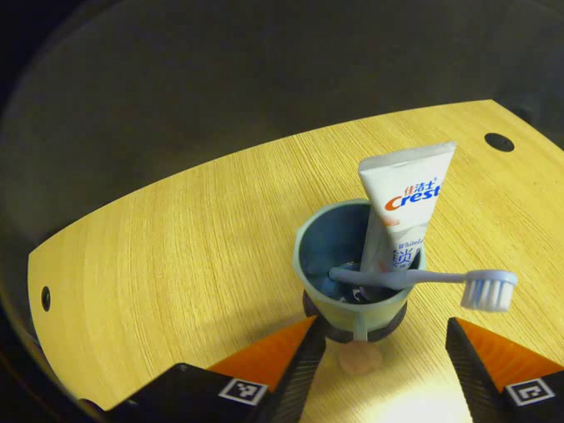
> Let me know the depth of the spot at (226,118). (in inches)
Around 12.2 inches.
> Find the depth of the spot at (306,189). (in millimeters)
Roughly 299 millimeters from the viewpoint.
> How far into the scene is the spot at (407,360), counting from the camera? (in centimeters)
16.8 centimeters from the camera.
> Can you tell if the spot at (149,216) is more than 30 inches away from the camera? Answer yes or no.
no
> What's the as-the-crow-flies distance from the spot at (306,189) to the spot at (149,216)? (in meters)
Just about 0.215 meters.
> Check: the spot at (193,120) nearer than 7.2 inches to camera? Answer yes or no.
no
